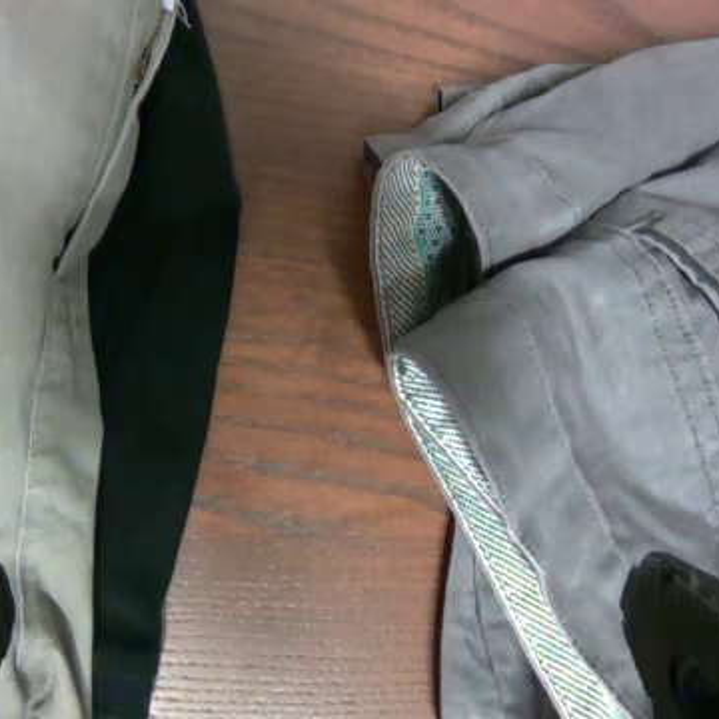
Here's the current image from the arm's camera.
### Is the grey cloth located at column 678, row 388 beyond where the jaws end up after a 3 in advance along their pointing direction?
Yes

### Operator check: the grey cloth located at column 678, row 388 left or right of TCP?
Right

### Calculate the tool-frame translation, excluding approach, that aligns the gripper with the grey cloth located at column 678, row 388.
Right 4.6 in, down 1.1 in

